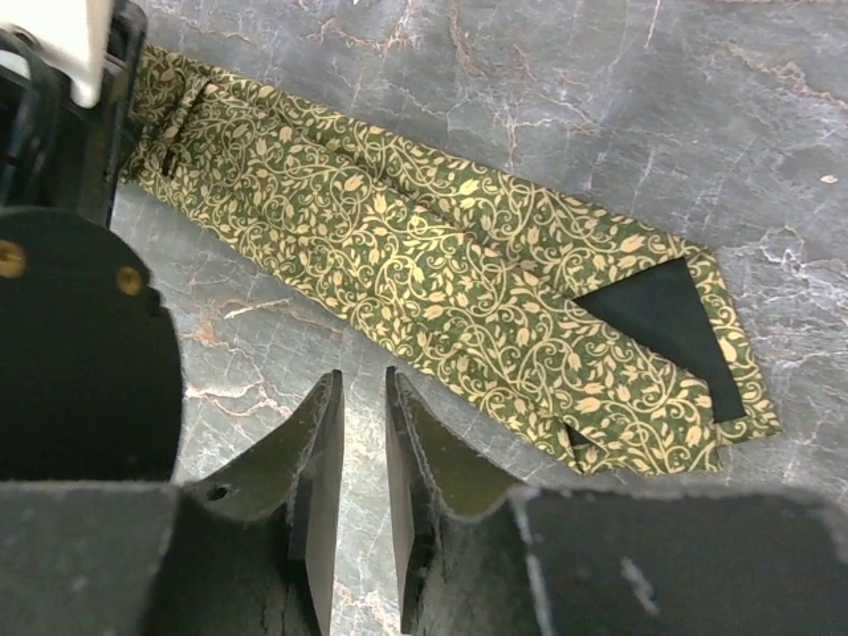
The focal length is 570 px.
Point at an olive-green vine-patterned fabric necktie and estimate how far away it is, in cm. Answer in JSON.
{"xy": [542, 301], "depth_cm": 19.0}
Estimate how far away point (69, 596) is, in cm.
3.0
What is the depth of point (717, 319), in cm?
17.2
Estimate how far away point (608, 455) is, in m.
0.181
